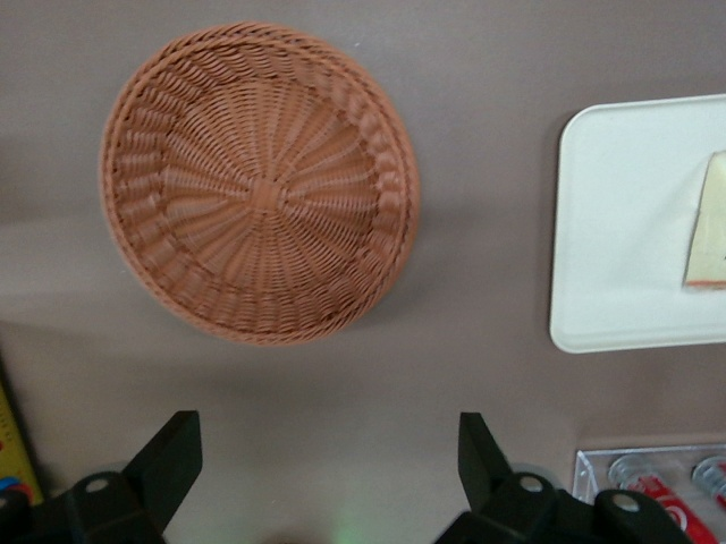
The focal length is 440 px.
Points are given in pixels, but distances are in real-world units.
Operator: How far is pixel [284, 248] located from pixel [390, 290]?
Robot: 4.9 inches
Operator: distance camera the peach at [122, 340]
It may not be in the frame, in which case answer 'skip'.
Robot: skip
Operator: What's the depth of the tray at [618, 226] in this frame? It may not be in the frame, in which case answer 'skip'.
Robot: 18.2 inches
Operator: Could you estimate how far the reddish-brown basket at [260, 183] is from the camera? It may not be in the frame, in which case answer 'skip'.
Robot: 17.2 inches
